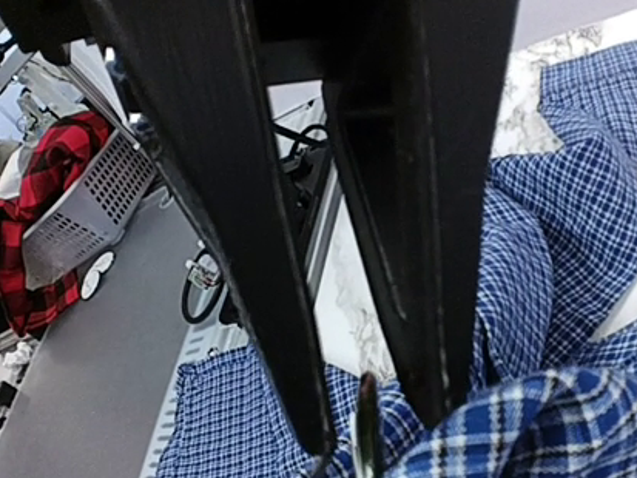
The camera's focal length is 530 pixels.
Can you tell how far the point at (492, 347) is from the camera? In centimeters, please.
Approximately 18.9 centimetres.
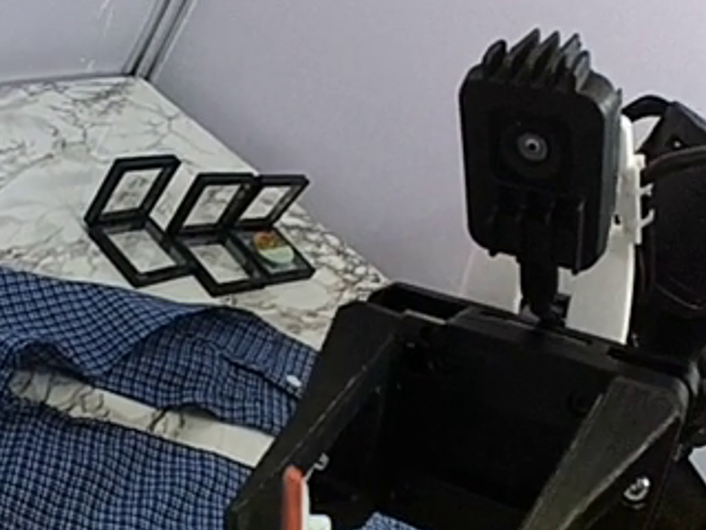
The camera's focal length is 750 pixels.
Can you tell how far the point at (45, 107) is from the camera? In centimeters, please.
Approximately 71.1 centimetres.
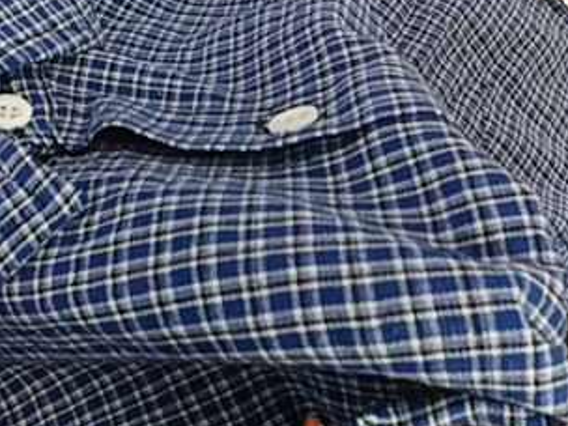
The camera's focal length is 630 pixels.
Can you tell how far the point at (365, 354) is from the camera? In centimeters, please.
Approximately 10.3 centimetres.
